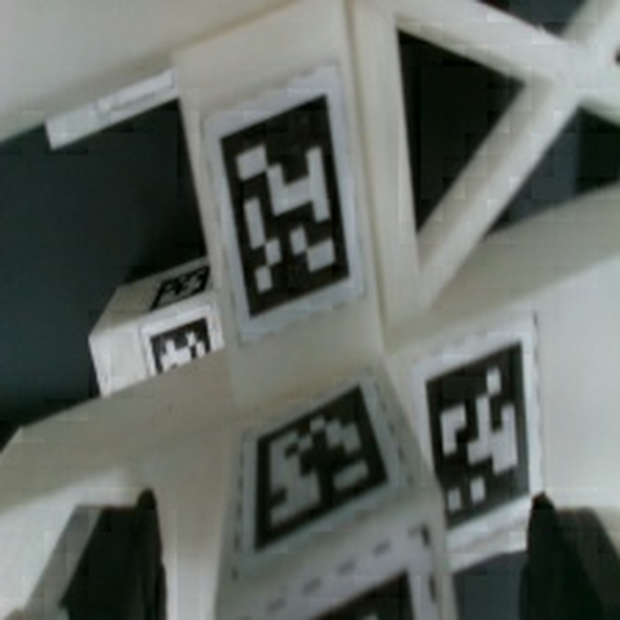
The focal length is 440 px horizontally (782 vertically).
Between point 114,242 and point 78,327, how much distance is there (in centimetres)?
2.7

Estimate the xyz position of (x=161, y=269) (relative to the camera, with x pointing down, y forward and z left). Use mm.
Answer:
(-8, 182, 63)

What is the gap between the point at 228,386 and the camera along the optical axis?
9.2 cm

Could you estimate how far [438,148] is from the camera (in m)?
0.177

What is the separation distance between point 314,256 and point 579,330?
0.055 meters

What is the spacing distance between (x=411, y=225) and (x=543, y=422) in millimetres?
37

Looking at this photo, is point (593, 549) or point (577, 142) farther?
point (577, 142)

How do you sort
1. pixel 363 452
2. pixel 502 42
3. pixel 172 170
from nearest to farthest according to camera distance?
pixel 363 452, pixel 502 42, pixel 172 170

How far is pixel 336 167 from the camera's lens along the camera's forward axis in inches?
3.23

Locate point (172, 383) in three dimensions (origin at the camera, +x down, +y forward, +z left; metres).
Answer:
(0.010, 0.098, 0.032)

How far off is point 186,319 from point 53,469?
0.065 meters

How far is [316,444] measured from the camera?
0.074m

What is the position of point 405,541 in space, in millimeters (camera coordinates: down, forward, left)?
(18, 58, -12)

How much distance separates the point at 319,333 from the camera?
0.086m

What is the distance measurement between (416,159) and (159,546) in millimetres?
131

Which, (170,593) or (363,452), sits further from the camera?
(170,593)

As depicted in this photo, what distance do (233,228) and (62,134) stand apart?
0.341 feet

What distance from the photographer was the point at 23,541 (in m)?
0.086

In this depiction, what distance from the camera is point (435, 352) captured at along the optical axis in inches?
3.50

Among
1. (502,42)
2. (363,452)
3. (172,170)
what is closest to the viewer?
(363,452)

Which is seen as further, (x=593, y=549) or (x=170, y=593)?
(x=170, y=593)

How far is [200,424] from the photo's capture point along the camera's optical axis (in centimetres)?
8.7

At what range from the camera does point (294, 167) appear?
81mm
